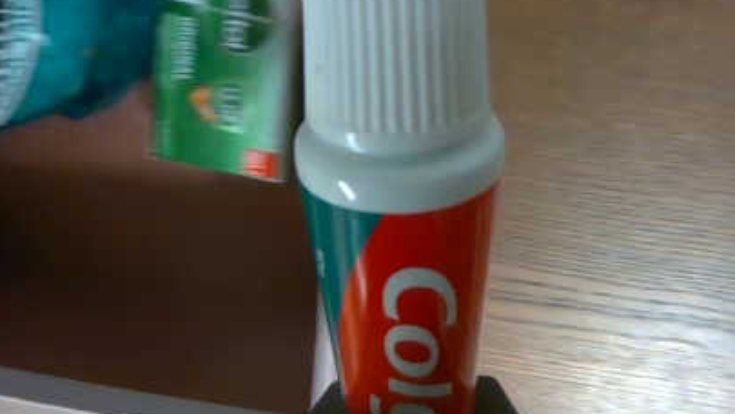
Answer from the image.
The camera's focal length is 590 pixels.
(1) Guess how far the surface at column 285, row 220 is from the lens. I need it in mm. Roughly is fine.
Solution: 268
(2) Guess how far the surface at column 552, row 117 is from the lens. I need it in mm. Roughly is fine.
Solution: 232
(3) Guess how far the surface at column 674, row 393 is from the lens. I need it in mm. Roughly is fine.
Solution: 268
